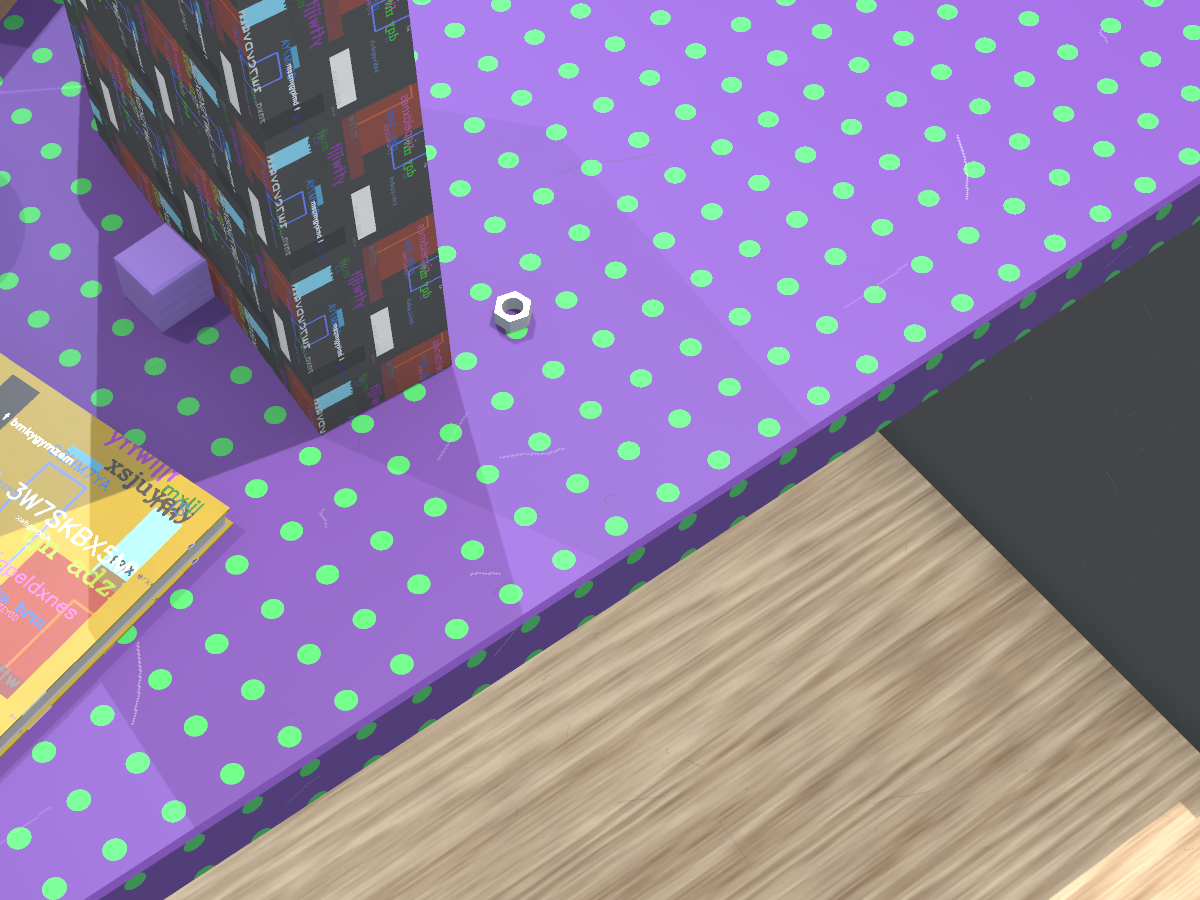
Q1. Range to the nut at (509,304) in centimetres? Answer in JSON.
A1. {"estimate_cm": 106.1}

Q2. What's the range from the camera to the block at (164,277) in centimetres? Answer in JSON.
A2. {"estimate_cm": 104.5}

Q3. Distance of point (138,283) from the lens in centimetres? Answer in JSON.
A3. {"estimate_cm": 104.7}

Q4. What is the distance between the camera and point (835,282) in centimetres? Answer in JSON.
A4. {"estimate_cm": 106.6}

Q5. For point (744,629) and point (146,156), whose distance to the camera is larger? Answer in JSON.
A5. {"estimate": "point (744,629)"}

Q6. Report the depth value at point (9,605). Measure in centimetres. Answer in JSON.
A6. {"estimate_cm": 98.2}

Q7. Camera-to-point (352,394) range in centimetres? Answer in JSON.
A7. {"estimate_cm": 102.5}

Q8. The nut at (509,304) from the block at (164,277), distance in centimetres? Answer in JSON.
A8. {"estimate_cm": 12.9}

